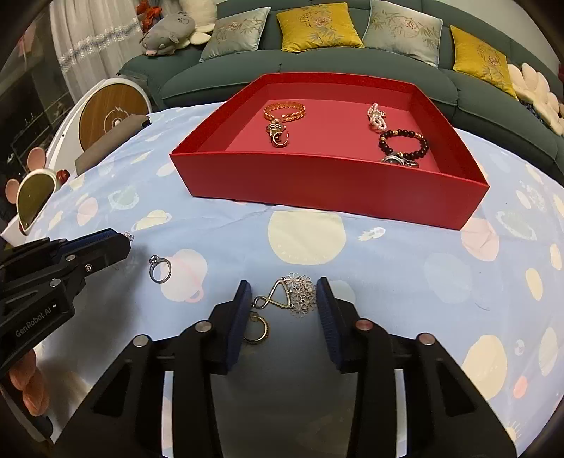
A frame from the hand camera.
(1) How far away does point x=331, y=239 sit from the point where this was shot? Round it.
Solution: About 0.14 m.
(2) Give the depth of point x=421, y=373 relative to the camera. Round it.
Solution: About 0.05 m.
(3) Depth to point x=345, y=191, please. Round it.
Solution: About 0.14 m.
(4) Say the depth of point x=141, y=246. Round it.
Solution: About 0.16 m.
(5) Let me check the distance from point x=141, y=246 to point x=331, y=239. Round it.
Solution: About 0.16 m.
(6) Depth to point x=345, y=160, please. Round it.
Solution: About 0.12 m.
